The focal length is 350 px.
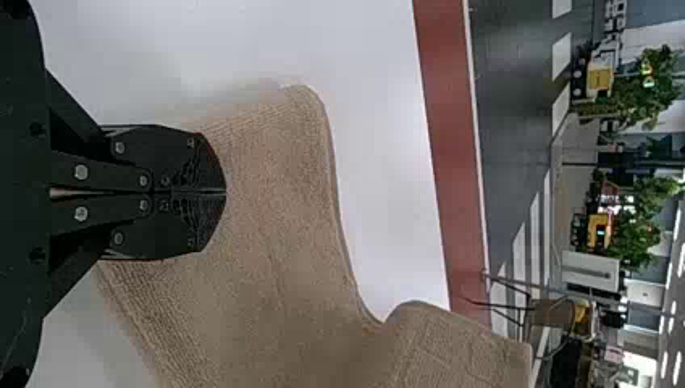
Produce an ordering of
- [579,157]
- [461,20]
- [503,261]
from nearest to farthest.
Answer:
[461,20] → [503,261] → [579,157]

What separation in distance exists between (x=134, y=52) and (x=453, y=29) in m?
2.705

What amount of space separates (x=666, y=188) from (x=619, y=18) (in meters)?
5.370

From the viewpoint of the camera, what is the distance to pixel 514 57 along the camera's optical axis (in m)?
3.819

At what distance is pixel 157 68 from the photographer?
0.197 m

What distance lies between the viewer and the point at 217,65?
224 millimetres

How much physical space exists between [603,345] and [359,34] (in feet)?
36.292

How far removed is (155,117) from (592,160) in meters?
7.436

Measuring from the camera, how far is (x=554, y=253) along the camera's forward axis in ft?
22.216

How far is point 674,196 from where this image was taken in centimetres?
1013.6

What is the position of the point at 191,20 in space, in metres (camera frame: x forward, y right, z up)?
(0.209, -0.091, 0.104)

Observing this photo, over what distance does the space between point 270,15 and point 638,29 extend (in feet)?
47.522

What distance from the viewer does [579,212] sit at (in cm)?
876.6

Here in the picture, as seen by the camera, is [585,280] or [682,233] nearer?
[585,280]

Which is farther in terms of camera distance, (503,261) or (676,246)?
(676,246)

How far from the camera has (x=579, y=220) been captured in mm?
8338

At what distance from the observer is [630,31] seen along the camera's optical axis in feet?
34.769

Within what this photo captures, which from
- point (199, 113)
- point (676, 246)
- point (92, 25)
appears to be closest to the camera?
point (92, 25)

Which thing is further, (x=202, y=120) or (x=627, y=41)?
(x=627, y=41)

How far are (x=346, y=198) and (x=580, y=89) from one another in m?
9.095

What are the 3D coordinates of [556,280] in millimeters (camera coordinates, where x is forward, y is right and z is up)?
(6818, 4201, -1727)

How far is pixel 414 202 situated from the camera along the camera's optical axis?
0.443 meters

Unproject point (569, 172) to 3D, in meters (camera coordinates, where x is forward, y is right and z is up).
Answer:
(7.562, 4.940, 0.445)
